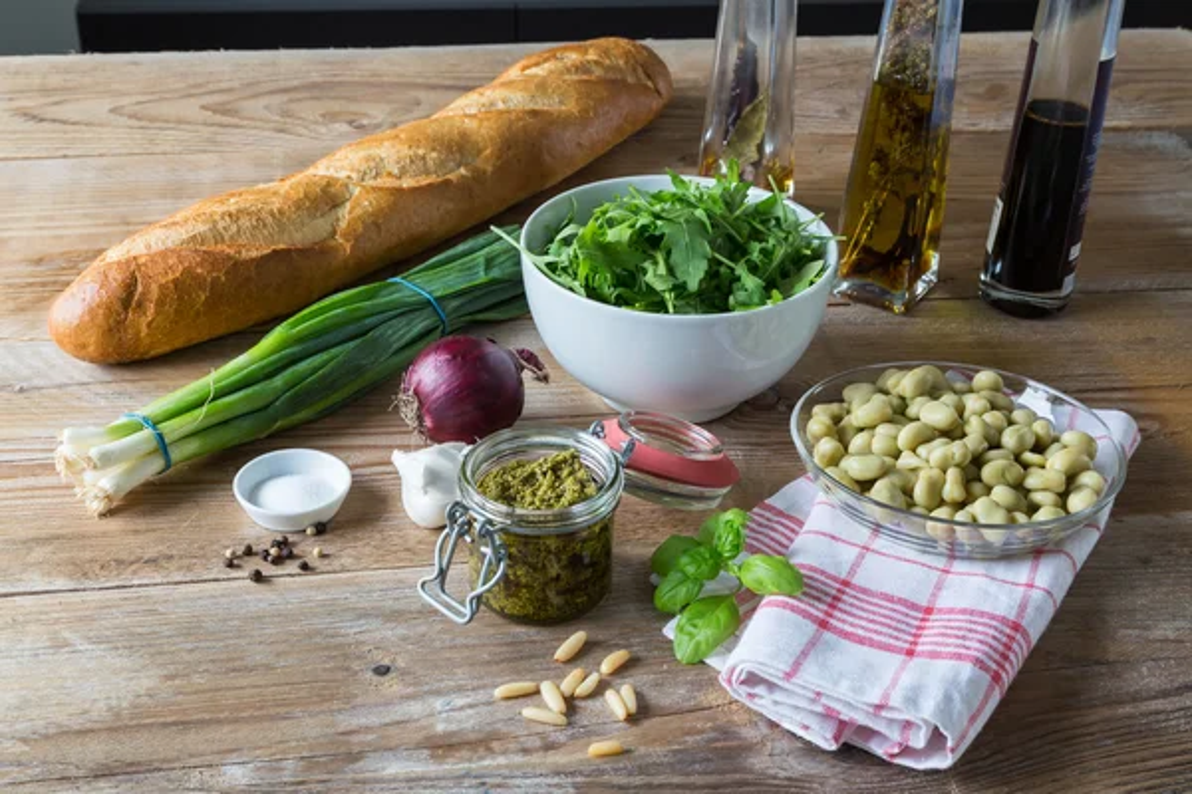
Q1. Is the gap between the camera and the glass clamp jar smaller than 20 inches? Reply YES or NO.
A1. NO

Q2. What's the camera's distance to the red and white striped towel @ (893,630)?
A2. 41.0 inches

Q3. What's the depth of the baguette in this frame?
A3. 54.5 inches

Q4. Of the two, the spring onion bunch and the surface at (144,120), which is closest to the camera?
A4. the spring onion bunch

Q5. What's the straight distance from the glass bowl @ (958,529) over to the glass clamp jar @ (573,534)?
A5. 8.0 inches

